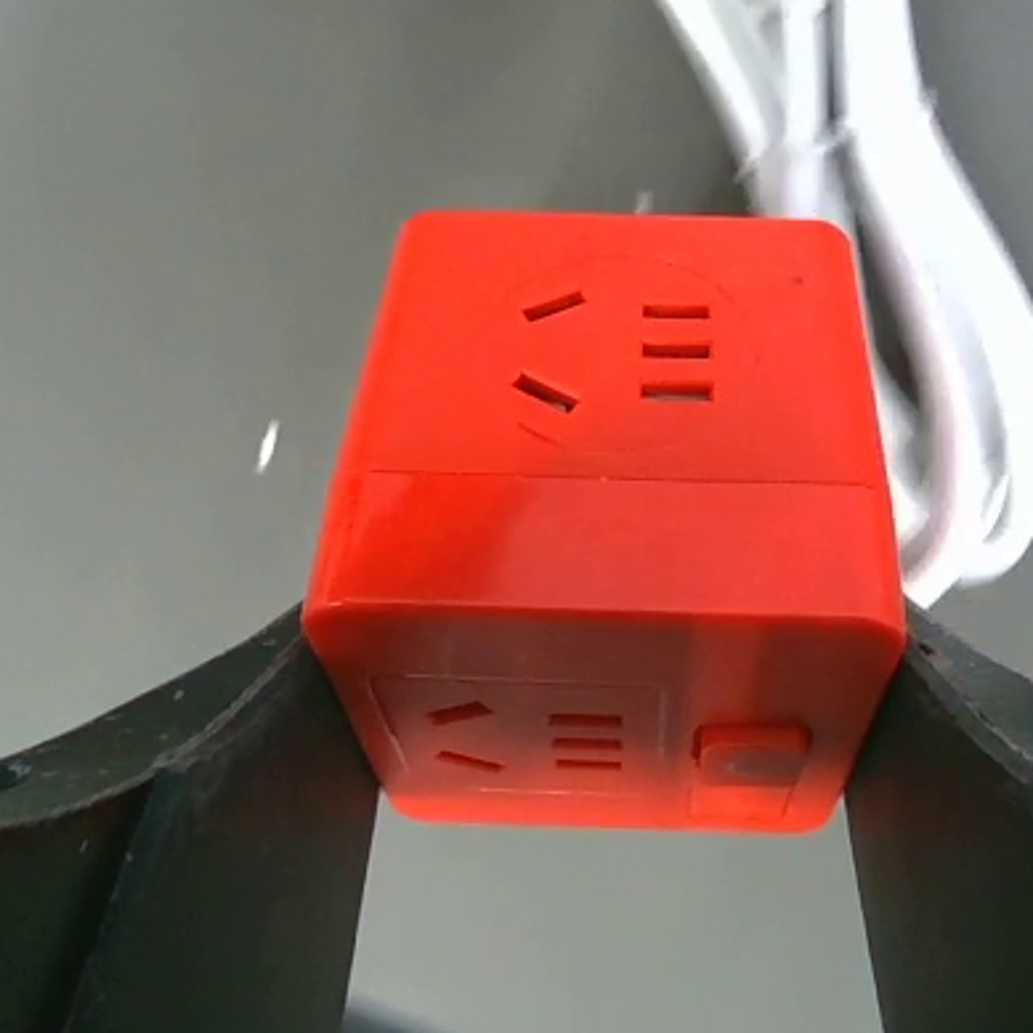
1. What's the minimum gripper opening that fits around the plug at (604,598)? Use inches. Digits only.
2.3
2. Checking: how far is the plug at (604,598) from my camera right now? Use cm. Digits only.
10.2
